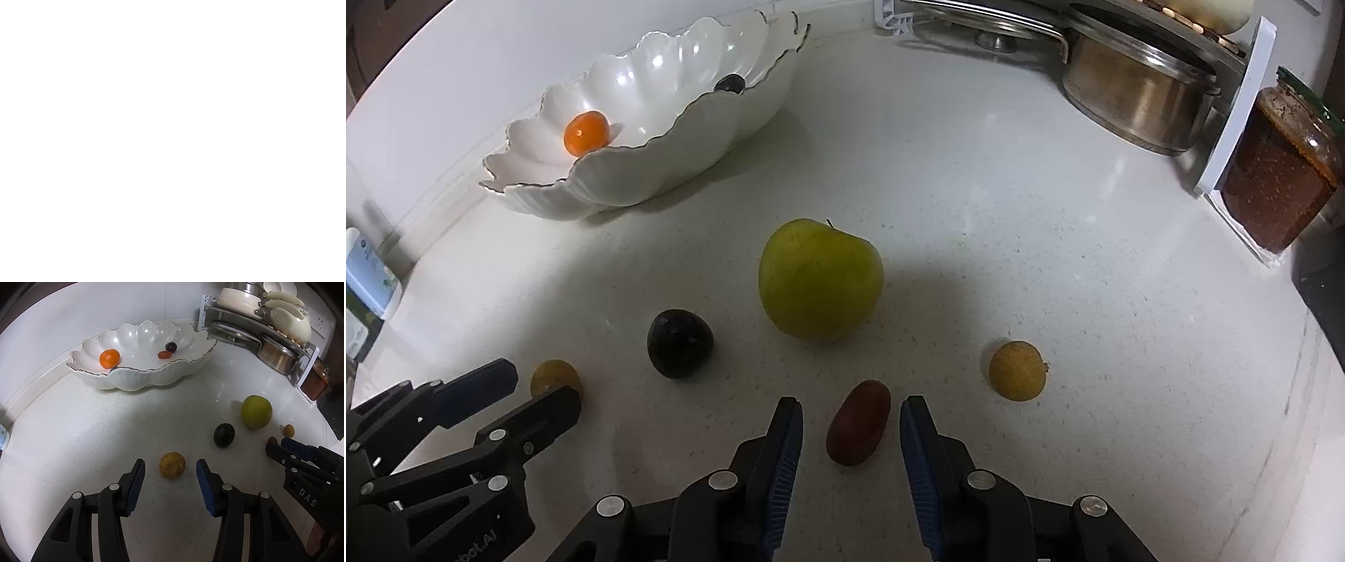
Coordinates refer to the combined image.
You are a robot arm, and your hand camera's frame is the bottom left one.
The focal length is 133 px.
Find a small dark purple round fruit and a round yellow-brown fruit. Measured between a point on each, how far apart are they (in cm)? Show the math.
Small dark purple round fruit: at (170, 346), depth ~ 25.7 cm
Round yellow-brown fruit: at (172, 465), depth ~ 12.3 cm
Gap in the image plane ~ 21.8 cm
Depth gap = 25.7 - 12.3 = 13.4 cm
Total distance = sqrt(gap in the image plane**2 + depth gap**2) = sqrt(21.8**2 + 13.4**2) = 25.6 cm
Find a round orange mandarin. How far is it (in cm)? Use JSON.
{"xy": [109, 358], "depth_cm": 21.7}
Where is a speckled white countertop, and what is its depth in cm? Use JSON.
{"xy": [85, 444], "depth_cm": 15.4}
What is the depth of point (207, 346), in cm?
20.4
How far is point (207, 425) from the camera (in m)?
0.175
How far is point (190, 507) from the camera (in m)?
0.118
